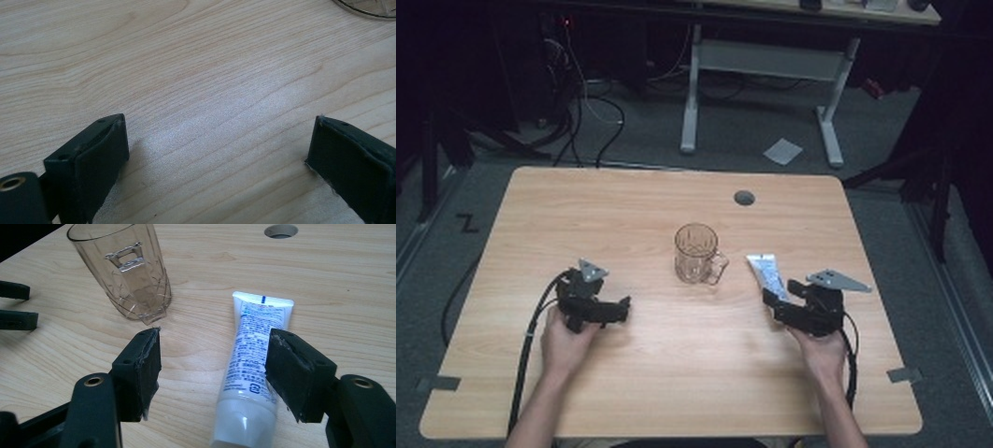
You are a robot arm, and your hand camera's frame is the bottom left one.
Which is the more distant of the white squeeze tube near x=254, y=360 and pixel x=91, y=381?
white squeeze tube near x=254, y=360
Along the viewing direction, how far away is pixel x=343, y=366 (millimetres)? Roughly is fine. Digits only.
163
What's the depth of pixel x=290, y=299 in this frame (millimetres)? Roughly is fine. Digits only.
205
